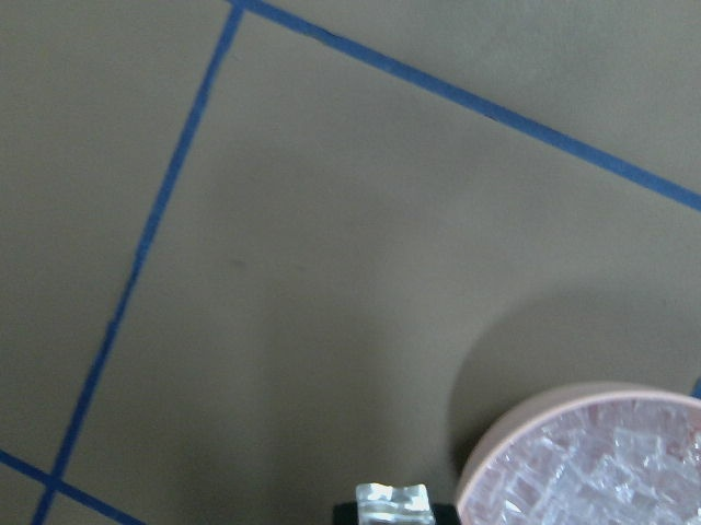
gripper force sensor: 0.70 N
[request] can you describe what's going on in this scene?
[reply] the camera looks down on a plain grey-beige surface marked with crossing blue lines. a pale pink round bowl full of clear, ice-like chunks sits in the bottom right corner. at the bottom edge, dark gripper tips are around a similar clear, whitish piece.
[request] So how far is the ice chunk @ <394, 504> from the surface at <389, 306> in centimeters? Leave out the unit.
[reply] 22.0
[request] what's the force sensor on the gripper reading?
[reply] the gripper force sensor reads 0.70 N.
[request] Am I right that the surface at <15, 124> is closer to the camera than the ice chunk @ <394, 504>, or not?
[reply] no
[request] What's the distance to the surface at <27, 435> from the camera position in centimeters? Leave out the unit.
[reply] 40.7
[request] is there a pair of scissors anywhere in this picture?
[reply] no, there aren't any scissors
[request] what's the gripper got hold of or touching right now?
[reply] a clear, whitish chunk that looks like ice
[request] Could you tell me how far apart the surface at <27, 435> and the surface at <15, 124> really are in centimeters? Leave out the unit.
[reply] 24.7
